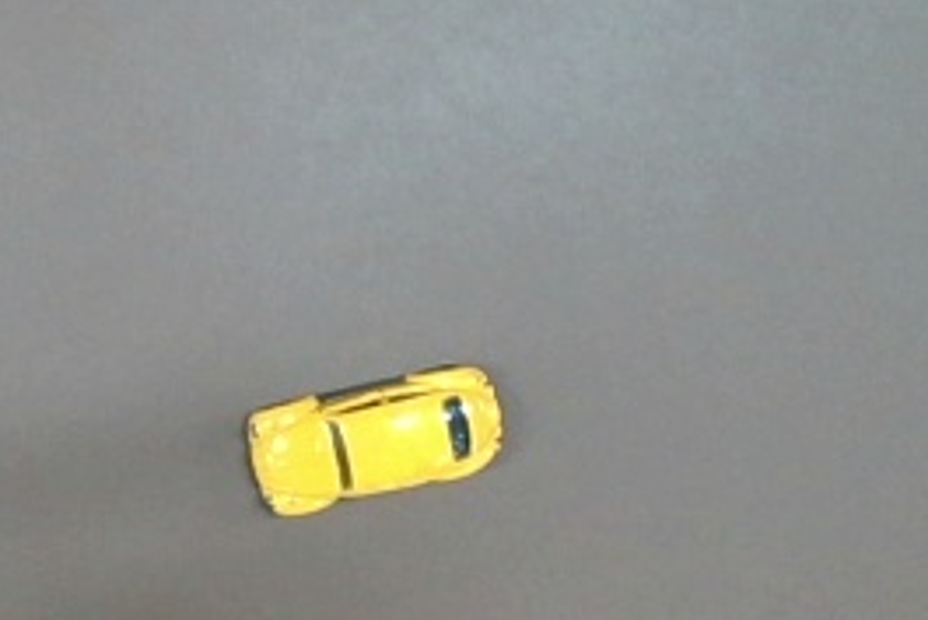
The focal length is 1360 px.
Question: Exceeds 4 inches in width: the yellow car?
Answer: No

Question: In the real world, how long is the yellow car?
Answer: 4 inches

